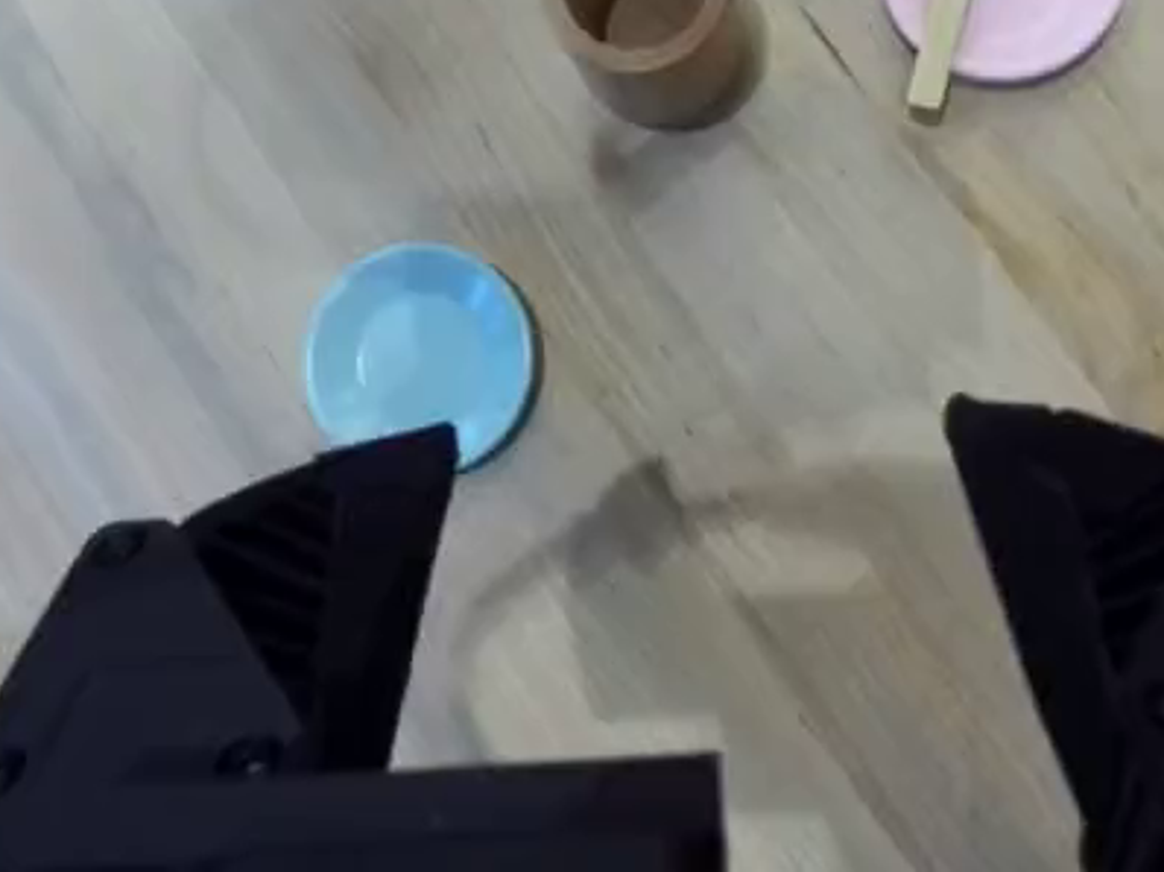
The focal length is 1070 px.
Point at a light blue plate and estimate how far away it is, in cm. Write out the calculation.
Location: (419, 343)
Edges: (312, 328), (535, 374)
Apparent size = √((535 - 312)² + (374 - 328)²) = 228 px
Actual size ≈ 8.0 cm
Distance = focal length · actual size / apparent size = 1070 · 8.0 / 228 = 37.5 cm
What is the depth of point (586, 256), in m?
0.36
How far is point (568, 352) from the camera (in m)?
0.36
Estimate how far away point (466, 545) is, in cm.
35.9
